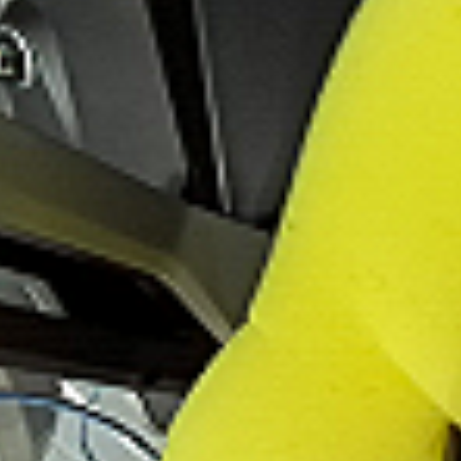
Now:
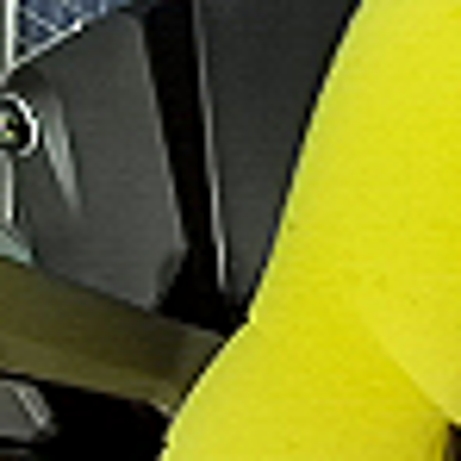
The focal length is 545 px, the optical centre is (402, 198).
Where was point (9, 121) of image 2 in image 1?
[4, 54]
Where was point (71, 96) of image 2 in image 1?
[66, 27]
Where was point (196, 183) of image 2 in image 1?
[196, 108]
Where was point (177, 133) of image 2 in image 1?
[174, 58]
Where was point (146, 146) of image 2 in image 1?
[143, 71]
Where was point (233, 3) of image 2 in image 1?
out of view
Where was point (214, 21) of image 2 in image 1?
out of view
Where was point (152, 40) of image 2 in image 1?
out of view
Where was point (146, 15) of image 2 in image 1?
out of view
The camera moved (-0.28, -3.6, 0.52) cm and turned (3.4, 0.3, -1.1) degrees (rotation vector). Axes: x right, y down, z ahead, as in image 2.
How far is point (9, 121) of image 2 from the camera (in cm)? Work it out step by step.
In image 1: (4, 54)
Lens distortion: small
Corrected for the turn = (4, 54) rotated by (-3.4, -0.3, 1.1) degrees = (8, 80)
Disparity in y = 80 - 121 = -41 px
Pixels from centre = 80 - 198 = -118 px
Depth = (focal length * move down - pixels from centre * move ahead) / disparity = (545 * (-3.6) - (-118) * 0.52) / (-41) = (-1962 - (-61.36)) / (-41) = -1900.64 / (-41) = 46.4 cm
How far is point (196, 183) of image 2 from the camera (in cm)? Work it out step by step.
In image 1: (196, 108)
Lens distortion: small
Corrected for the turn = (196, 108) rotated by (-3.4, -0.3, 1.1) degrees = (196, 137)
Disparity in y = 137 - 183 = -46 px
Pixels from centre = 137 - 198 = -61 px
Depth = (focal length * move down - pixels from centre * move ahead) / disparity = (545 * (-3.6) - (-61) * 0.52) / (-46) = (-1962 - (-31.72)) / (-46) = -1930.28 / (-46) = 42.0 cm
